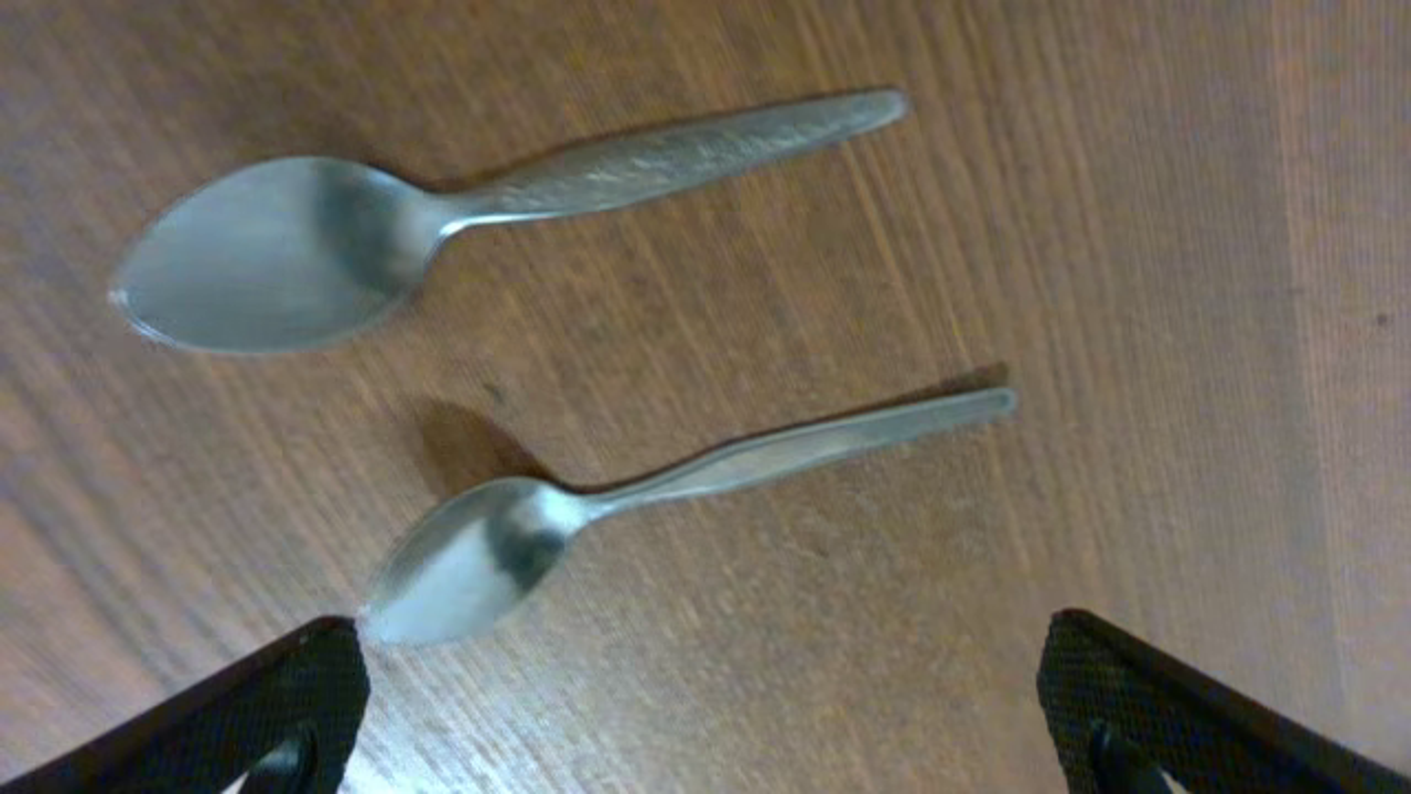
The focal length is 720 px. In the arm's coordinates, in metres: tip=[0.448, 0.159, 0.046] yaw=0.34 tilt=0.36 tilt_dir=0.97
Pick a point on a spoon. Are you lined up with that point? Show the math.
Spoon: pixel (488, 541)
Going straight down, the gripper lands at: (625, 498)
Offset right in the image ≈ -0.027 m
Offset up in the image ≈ -0.005 m
Image right, in the arm's axes = (cos(yaw), sin(yaw)) = (cos(0.34), sin(0.34)) = (0.943, 0.333)
Image up, in the arm's axes = (-sin(yaw), cos(yaw)) = (-0.333, 0.943)
Move = offset right · image right + offset up · image up = -0.027 · (0.943, 0.333) + (-0.005) · (-0.333, 0.943) = (-0.024, -0.014) m
New position = tip + move = (0.448, 0.159) + (-0.024, -0.014) = (0.424, 0.145) m
Distance to move = √((-0.024)² + (-0.014)²) = 0.028 m
Lined up (within 0.02 m)? 0.028 ≥ 0.02, so no
